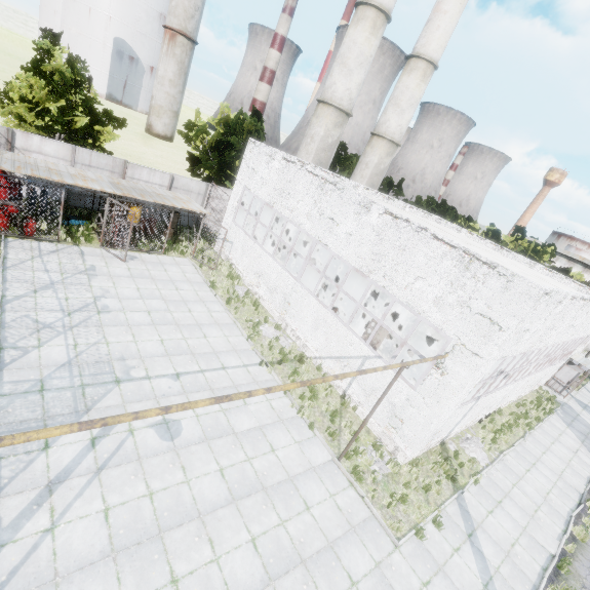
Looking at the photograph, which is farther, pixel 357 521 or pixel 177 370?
pixel 177 370

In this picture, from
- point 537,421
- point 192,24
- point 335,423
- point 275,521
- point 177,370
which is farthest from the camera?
point 192,24

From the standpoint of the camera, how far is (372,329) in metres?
13.9

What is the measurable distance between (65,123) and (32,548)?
21484mm

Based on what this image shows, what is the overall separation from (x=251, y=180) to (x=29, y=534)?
19032 mm

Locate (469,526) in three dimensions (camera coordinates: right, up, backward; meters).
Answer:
(5.99, -7.99, -11.37)

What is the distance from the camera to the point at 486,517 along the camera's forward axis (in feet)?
39.6

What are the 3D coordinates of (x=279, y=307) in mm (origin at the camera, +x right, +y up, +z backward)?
(-888, -697, -18396)

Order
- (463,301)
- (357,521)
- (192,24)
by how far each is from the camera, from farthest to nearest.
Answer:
1. (192,24)
2. (463,301)
3. (357,521)

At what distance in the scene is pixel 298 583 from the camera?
7.77m

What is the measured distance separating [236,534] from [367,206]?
12.4 m

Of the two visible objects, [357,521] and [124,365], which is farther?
[124,365]

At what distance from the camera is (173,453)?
9310 millimetres

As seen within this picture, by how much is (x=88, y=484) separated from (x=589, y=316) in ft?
79.1

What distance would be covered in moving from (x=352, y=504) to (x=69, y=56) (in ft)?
87.1

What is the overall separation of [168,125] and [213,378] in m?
63.1

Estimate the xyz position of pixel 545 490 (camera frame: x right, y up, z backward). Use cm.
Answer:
(1119, -878, -1490)

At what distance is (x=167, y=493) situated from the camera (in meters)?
8.32

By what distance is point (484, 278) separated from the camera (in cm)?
1076

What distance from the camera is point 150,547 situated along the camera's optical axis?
23.6 ft

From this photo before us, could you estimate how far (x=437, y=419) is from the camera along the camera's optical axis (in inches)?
460

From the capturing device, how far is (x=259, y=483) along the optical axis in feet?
31.4
